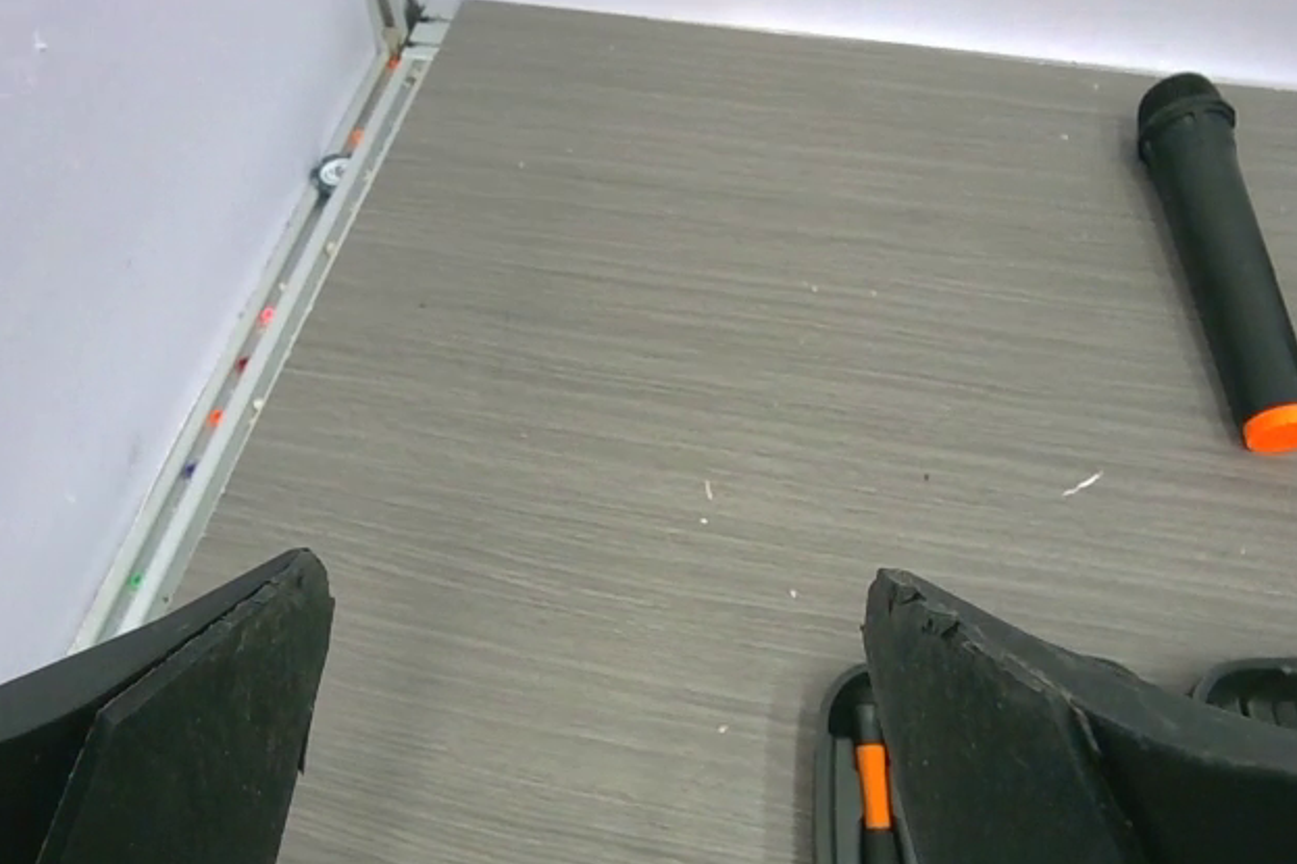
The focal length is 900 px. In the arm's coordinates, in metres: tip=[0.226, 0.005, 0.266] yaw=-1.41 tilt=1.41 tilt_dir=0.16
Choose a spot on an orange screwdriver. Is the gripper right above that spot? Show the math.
Orange screwdriver: pixel (881, 862)
Going straight down, the gripper lands at: (623, 840)
Offset right in the image ≈ 0.098 m
Offset up in the image ≈ -0.013 m
Image right, in the arm's axes = (cos(yaw), sin(yaw)) = (cos(-1.41), sin(-1.41)) = (0.160, -0.987)
Image up, in the arm's axes = (-sin(yaw), cos(yaw)) = (0.987, 0.160)
Move = offset right · image right + offset up · image up = 0.098 · (0.160, -0.987) + (-0.013) · (0.987, 0.160) = (0.003, -0.099) m
Goal = tip + move = (0.226, 0.005) + (0.003, -0.099) = (0.229, -0.094) m
Length of the move = √(0.003² + (-0.099)²) = 0.099 m
Lined up (within 0.02 m)? 0.099 ≥ 0.02, so no
